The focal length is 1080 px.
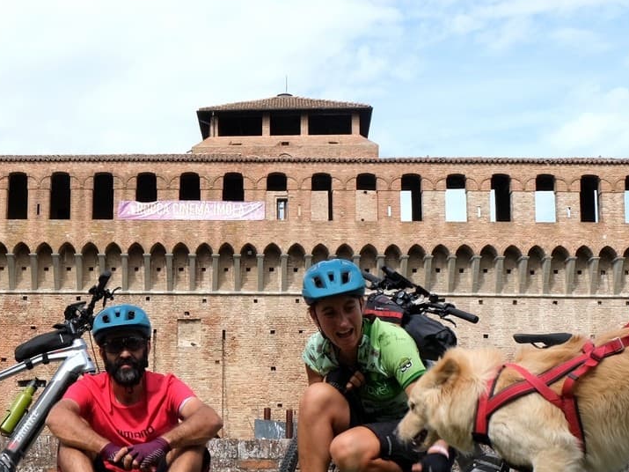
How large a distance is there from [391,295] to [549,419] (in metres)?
2.94

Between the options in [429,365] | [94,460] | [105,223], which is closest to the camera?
[94,460]

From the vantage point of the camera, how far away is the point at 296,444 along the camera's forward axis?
18.9 ft

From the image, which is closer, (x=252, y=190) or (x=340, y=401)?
(x=340, y=401)

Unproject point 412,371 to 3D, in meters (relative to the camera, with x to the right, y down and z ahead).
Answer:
(0.45, 0.64, 5.14)

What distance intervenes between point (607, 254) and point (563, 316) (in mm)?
2008

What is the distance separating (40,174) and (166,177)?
3382 mm

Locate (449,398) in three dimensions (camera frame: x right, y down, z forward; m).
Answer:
(0.63, 0.77, 5.15)

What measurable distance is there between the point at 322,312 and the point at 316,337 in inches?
13.8

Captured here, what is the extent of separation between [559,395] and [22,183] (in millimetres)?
26370

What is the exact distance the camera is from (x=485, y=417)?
17.0 feet

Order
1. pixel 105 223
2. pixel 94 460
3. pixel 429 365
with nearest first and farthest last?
pixel 94 460 → pixel 429 365 → pixel 105 223

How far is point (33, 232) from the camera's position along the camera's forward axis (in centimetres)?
2770

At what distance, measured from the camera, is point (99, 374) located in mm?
5711

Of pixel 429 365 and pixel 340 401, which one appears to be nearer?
pixel 340 401

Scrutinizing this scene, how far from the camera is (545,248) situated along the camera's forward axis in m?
29.1

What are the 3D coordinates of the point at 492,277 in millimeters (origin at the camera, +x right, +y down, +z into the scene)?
(4633, 1137, 29202)

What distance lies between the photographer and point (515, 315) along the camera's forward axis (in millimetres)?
28977

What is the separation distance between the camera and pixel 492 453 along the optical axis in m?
6.03

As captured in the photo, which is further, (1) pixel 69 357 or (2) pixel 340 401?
(1) pixel 69 357

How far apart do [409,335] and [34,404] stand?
2436 mm

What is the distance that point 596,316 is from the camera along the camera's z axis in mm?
29200

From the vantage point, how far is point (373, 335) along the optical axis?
525 centimetres
